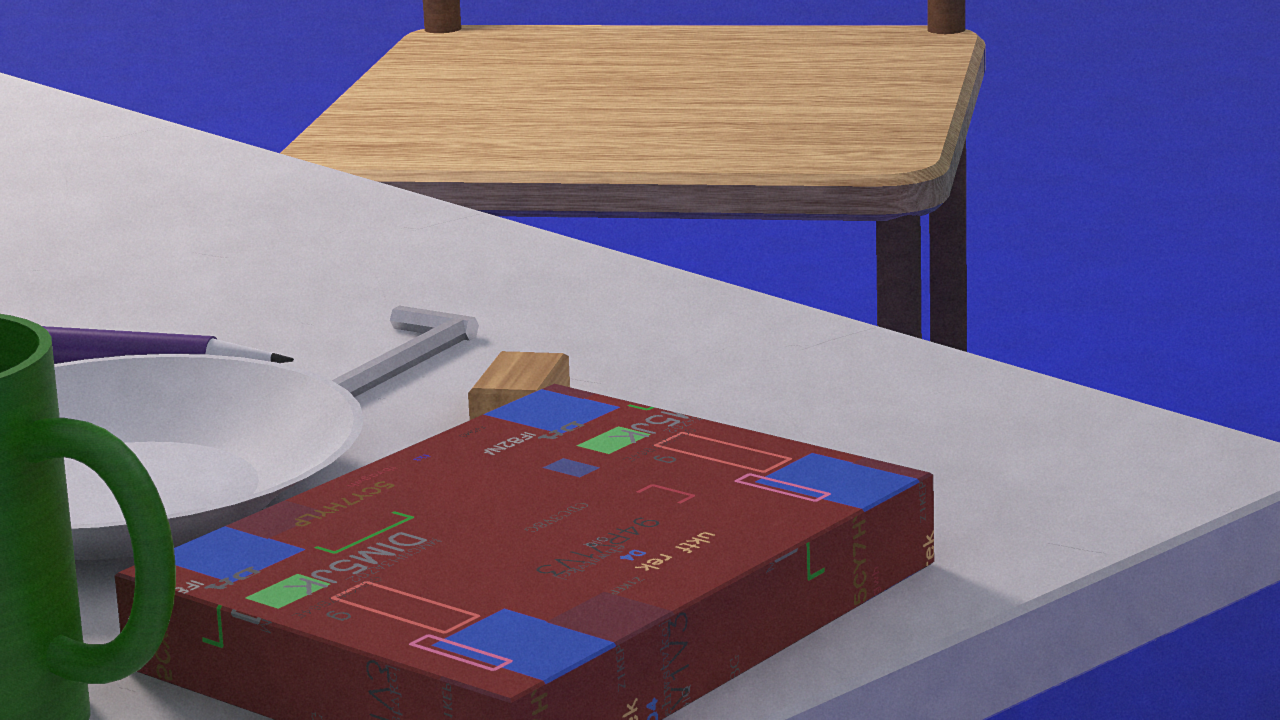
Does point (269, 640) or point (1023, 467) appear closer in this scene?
point (269, 640)

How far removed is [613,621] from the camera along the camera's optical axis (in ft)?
2.564

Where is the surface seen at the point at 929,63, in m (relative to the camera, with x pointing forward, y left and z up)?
(2.174, -0.204, 0.208)

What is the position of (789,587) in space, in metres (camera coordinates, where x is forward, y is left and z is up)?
(0.825, -0.040, -0.061)

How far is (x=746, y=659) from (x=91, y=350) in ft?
1.128

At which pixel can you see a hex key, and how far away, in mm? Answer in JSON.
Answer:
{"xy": [412, 351], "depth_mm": 1060}

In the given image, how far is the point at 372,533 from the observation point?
84.4 centimetres

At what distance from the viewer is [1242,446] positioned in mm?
960

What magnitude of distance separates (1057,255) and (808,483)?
8.043ft

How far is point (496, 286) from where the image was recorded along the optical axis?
3.762 ft

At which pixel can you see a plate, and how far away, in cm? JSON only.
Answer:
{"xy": [199, 438], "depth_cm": 98.8}

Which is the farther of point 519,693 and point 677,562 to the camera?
point 677,562

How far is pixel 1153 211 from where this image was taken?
342.3 centimetres

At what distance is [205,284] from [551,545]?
1.210 ft

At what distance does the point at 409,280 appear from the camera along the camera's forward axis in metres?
1.158

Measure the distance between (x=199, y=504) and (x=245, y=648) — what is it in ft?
0.476

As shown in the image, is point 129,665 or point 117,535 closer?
point 129,665

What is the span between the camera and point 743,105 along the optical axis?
6.829 ft

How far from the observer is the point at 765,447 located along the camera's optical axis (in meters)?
0.895
